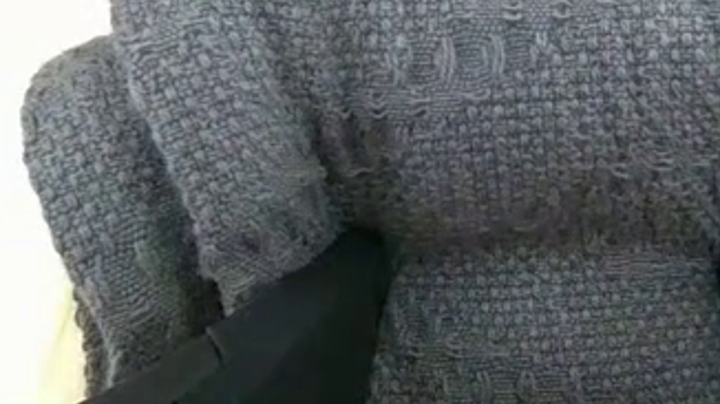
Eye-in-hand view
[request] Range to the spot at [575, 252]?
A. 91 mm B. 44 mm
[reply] A
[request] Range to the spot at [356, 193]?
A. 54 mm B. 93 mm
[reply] B
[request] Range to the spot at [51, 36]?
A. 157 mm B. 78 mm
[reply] A
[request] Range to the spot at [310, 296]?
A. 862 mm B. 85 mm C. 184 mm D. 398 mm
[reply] B
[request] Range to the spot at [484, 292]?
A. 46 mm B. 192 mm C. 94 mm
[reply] C
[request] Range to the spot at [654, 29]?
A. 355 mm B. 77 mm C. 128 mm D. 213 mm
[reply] B
